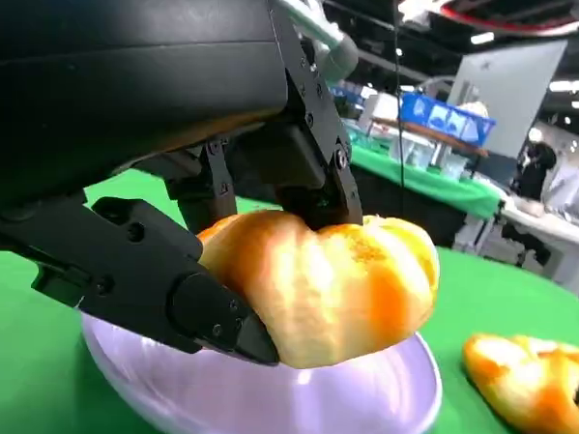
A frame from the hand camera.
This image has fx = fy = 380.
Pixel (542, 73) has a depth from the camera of 1.145 metres.
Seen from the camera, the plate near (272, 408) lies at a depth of 0.173 metres.
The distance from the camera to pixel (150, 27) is 0.062 metres.
